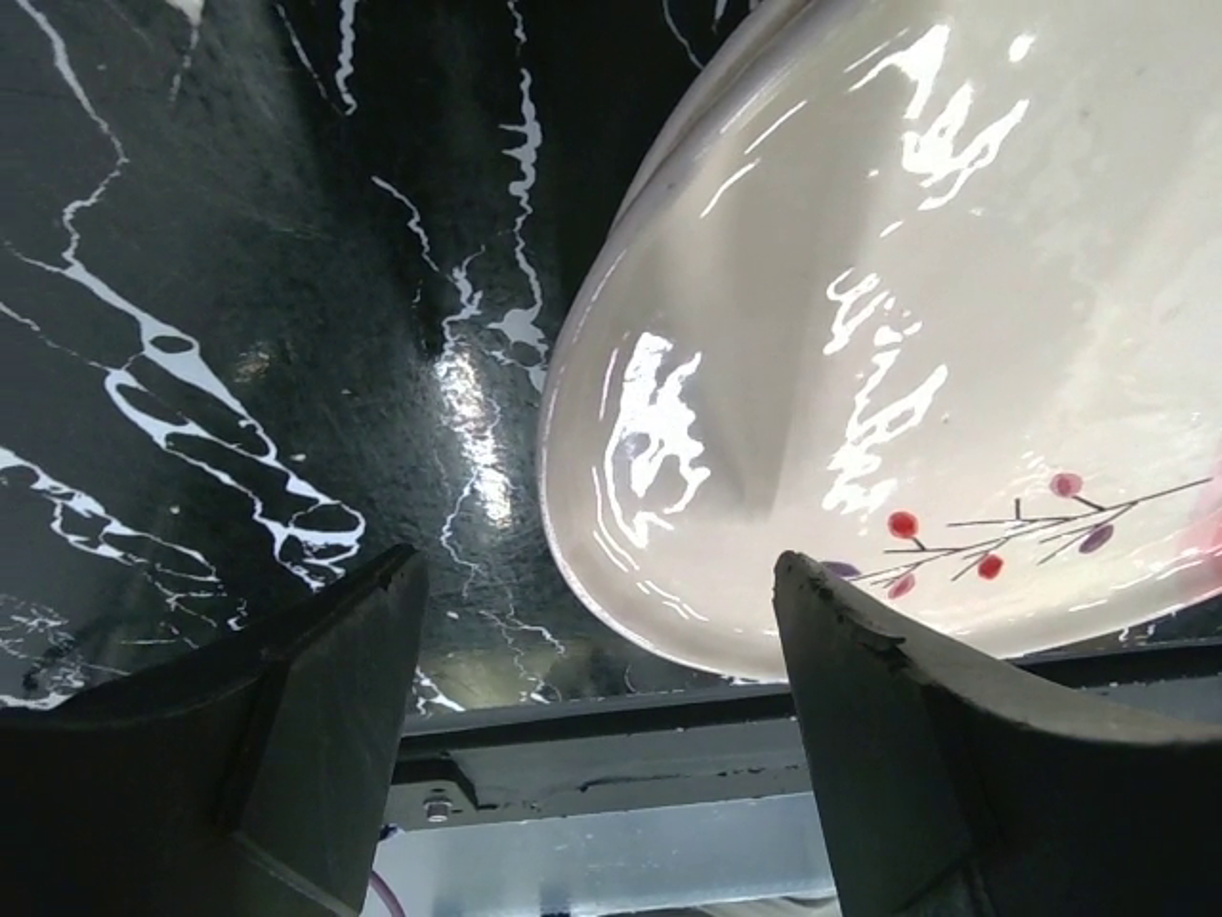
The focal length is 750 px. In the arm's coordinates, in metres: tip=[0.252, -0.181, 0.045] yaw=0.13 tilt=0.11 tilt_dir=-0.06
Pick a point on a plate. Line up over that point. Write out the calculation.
Plate: at (892, 329)
Where the gripper would land: (601, 539)
Error right in the image ≈ 0.050 m
Error up in the image ≈ 0.047 m
Image right, in the arm's axes = (cos(yaw), sin(yaw)) = (cos(0.13), sin(0.13)) = (0.992, 0.130)
Image up, in the arm's axes = (-sin(yaw), cos(yaw)) = (-0.130, 0.992)
Move = error right × image right + error up × image up = 0.050 × (0.992, 0.130) + 0.047 × (-0.130, 0.992) = (0.043, 0.053) m
Target = tip + move = (0.252, -0.181) + (0.043, 0.053) = (0.295, -0.128) m
Distance to move = √(0.043² + 0.053²) = 0.068 m
Lined up before moving (within 0.02 m)? 0.068 ≥ 0.02, so no
